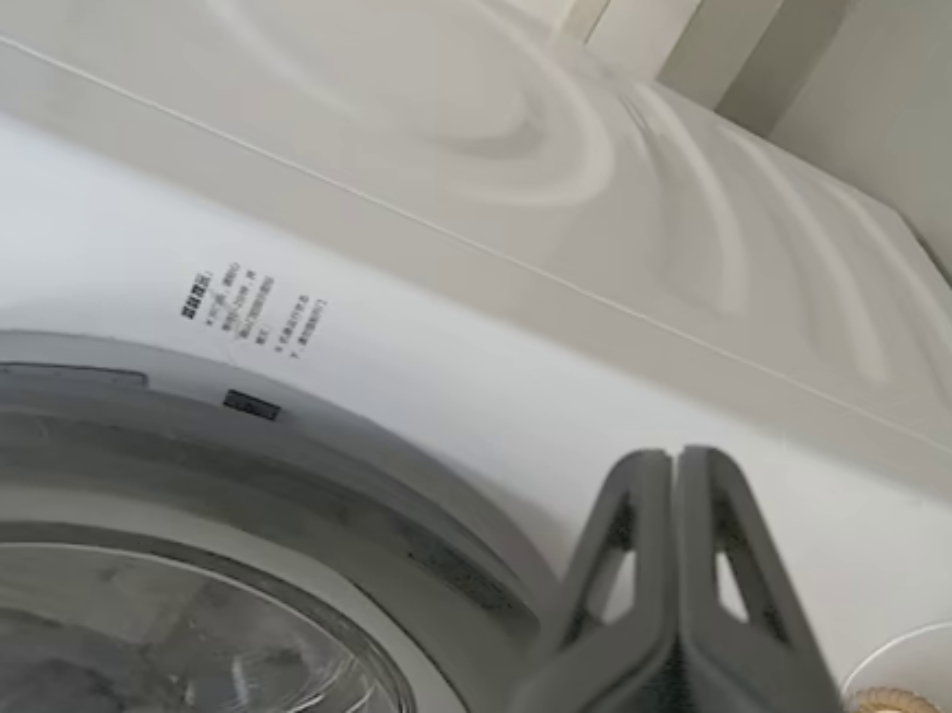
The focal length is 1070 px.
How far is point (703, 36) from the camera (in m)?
1.30
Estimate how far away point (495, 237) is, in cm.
48.4
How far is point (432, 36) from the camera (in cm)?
65.5
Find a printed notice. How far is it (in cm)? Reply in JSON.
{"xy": [265, 316], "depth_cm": 41.8}
